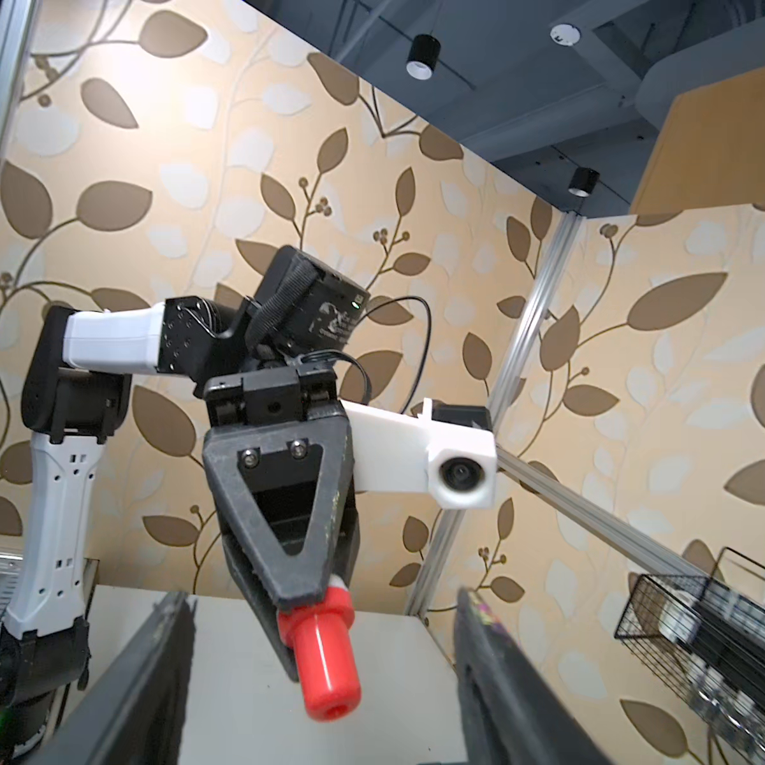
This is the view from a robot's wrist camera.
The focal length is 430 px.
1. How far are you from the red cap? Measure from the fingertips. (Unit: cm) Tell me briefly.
I'd put it at 5.9 centimeters.
